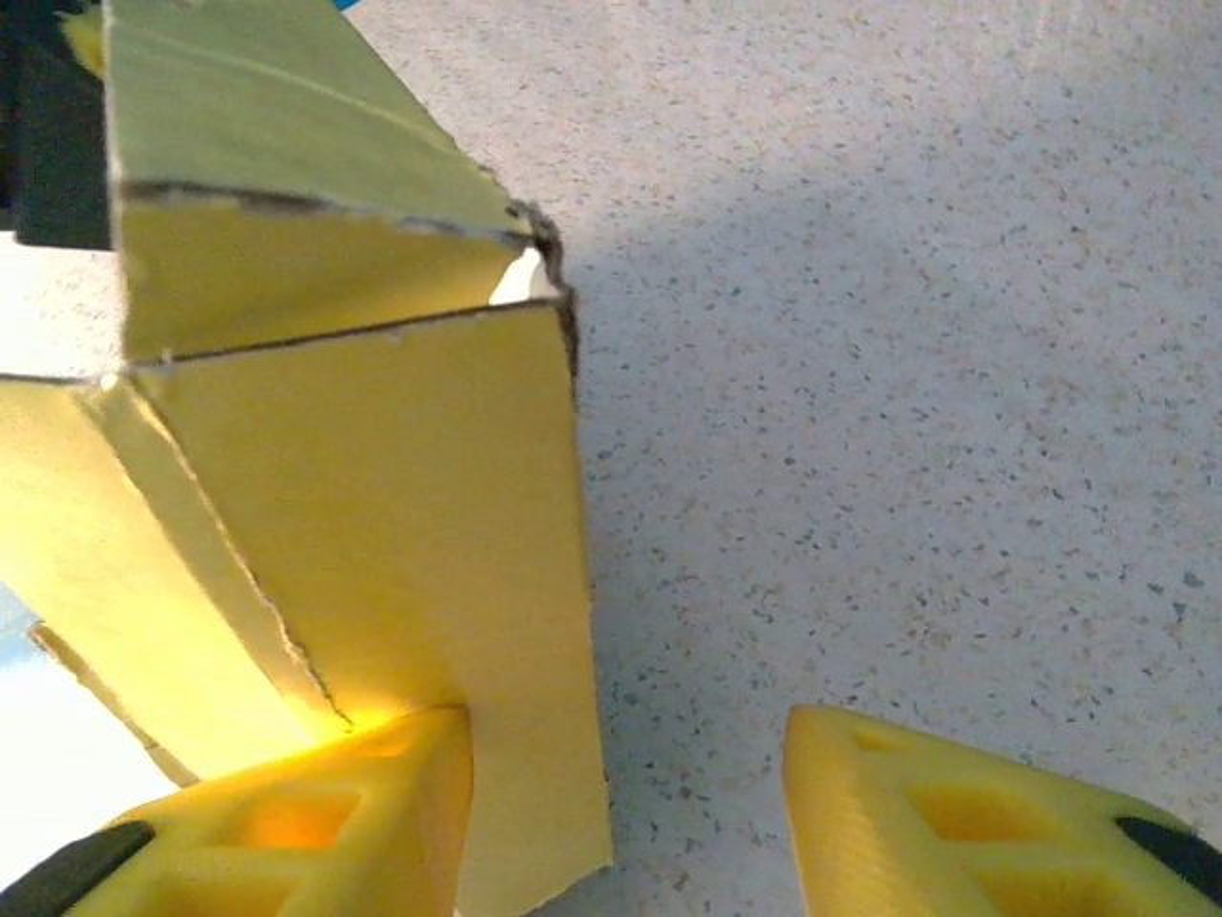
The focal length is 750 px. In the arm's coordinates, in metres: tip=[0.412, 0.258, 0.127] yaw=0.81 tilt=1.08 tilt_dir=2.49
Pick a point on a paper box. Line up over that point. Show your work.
Paper box: at (291, 530)
Where the gripper would land: (723, 864)
Gap right in the image ≈ -0.023 m
Gap up in the image ≈ 0.010 m
Image right, in the arm's axes = (cos(yaw), sin(yaw)) = (cos(0.81), sin(0.81)) = (0.689, 0.724)
Image up, in the arm's axes = (-sin(yaw), cos(yaw)) = (-0.724, 0.689)
Move = gap right × image right + gap up × image up = -0.023 × (0.689, 0.724) + 0.010 × (-0.724, 0.689) = (-0.023, -0.010) m
New position = tip + move = (0.412, 0.258) + (-0.023, -0.010) = (0.389, 0.248) m
Distance to move = √((-0.023)² + (-0.010)²) = 0.025 m
Lined up to begin with (within 0.02 m)? 0.025 ≥ 0.02, so no
